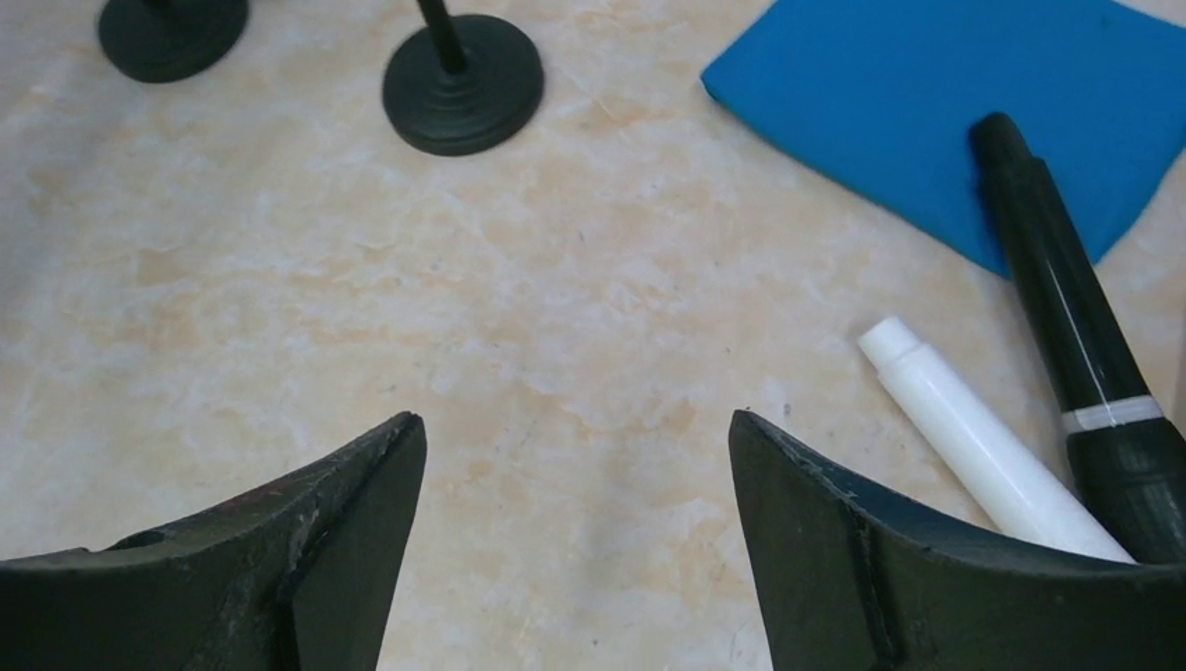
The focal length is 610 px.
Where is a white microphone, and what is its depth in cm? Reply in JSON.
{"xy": [981, 446], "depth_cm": 27.9}
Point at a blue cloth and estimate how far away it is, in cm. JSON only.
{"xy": [908, 97], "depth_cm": 35.7}
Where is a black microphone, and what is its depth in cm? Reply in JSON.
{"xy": [1065, 308], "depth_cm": 29.0}
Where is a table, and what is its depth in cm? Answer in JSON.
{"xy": [560, 281], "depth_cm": 36.1}
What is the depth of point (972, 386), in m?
0.32
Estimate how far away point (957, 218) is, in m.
0.34
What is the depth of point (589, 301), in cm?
35.5
